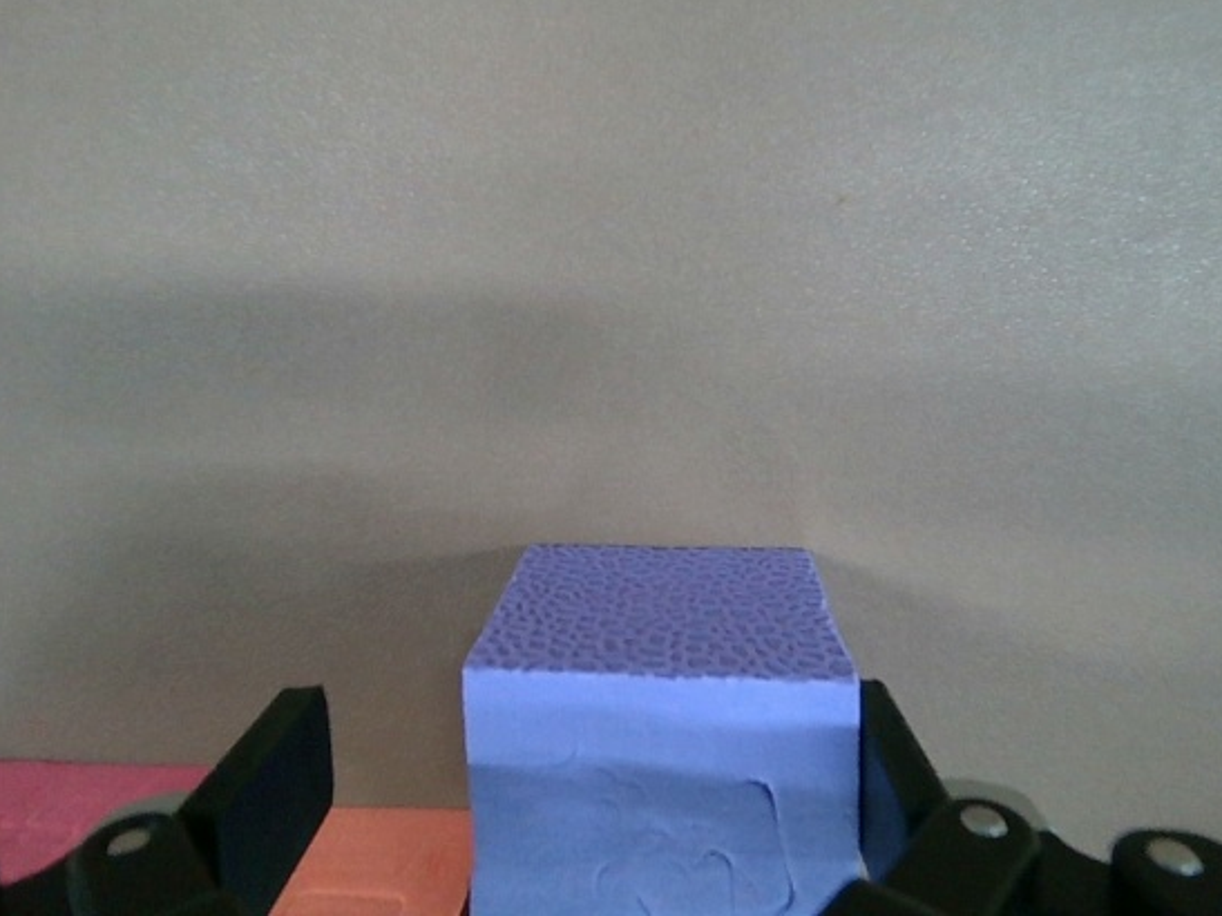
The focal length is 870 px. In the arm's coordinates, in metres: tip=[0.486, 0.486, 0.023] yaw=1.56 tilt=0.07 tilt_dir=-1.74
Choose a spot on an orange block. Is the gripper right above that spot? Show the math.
Orange block: at (383, 863)
Spot straight below the gripper: (584, 698)
Gap right in the picture ~ -0.047 m
Gap up in the picture ~ -0.045 m
Picture right, in the arm's axes = (cos(yaw), sin(yaw)) = (cos(1.56), sin(1.56)) = (0.011, 1.000)
Picture up, in the arm's axes = (-sin(yaw), cos(yaw)) = (-1.000, 0.011)
Move = gap right * picture right + gap up * picture up = -0.047 * (0.011, 1.000) + (-0.045) * (-1.000, 0.011) = (0.044, -0.047) m
New position = tip + move = (0.486, 0.486) + (0.044, -0.047) = (0.530, 0.439) m
Distance to move = sqrt(0.044**2 + (-0.047)**2) = 0.064 m
Lined up (within 0.02 m)? 0.064 >= 0.02, so no
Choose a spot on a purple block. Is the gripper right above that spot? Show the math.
Purple block: at (662, 740)
Spot straight below the gripper: (584, 698)
Gap right in the picture ~ 0.016 m
Gap up in the picture ~ 0.011 m, after correcting for the viewing angle (in raw pixels, the point is below the landing spot)
Picture right, in the arm's axes = (cos(yaw), sin(yaw)) = (cos(1.56), sin(1.56)) = (0.011, 1.000)
Picture up, in the arm's axes = (-sin(yaw), cos(yaw)) = (-1.000, 0.011)
Move = gap right * picture right + gap up * picture up = 0.016 * (0.011, 1.000) + 0.011 * (-1.000, 0.011) = (-0.011, 0.016) m
New position = tip + move = (0.486, 0.486) + (-0.011, 0.016) = (0.475, 0.502) m
Distance to move = sqrt((-0.011)**2 + 0.016**2) = 0.019 m
Lined up (within 0.02 m)? 0.019 < 0.02, so yes
